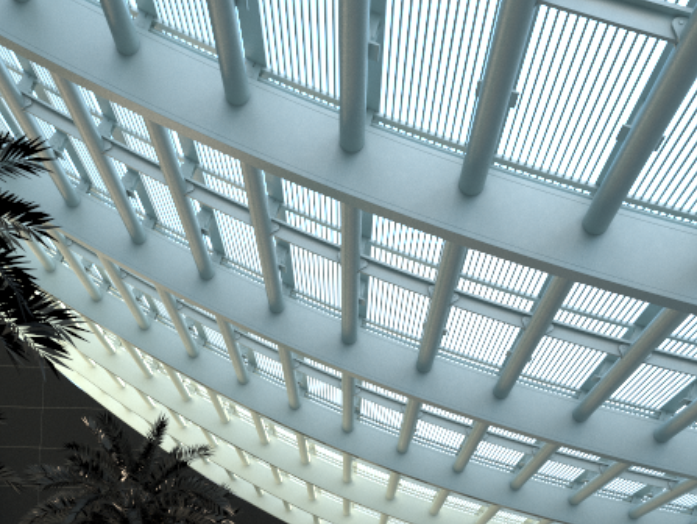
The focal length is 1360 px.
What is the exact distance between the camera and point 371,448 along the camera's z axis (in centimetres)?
2239

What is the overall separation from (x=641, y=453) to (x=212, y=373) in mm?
8622

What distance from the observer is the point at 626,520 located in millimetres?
22042

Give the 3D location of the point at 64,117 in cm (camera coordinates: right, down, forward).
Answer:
(-289, -145, 1433)

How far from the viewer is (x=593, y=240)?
10623mm

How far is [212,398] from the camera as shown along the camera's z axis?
26111 mm

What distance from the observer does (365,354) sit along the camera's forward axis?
54.5ft

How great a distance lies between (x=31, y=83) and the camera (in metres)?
14.4

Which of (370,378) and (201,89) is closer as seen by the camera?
(201,89)

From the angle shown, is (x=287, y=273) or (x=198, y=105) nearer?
(x=198, y=105)

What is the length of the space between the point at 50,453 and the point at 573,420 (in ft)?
90.9

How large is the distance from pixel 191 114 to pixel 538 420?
7.11 m

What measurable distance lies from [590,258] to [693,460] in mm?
6507

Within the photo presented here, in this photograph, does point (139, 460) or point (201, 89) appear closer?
point (201, 89)

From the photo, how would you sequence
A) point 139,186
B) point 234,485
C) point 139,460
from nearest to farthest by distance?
point 139,186, point 139,460, point 234,485

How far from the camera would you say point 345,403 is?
66.2 feet

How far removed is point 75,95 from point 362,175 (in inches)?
137

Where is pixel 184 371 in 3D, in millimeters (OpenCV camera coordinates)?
(-2702, 1769, 22756)

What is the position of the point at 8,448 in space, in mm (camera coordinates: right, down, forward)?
(-10451, 5536, 41244)

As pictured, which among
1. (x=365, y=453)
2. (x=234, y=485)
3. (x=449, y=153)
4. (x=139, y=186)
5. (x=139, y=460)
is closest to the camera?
(x=449, y=153)

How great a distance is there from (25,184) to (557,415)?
23.2ft

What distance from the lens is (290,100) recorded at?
10.9m

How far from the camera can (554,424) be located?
16367 millimetres
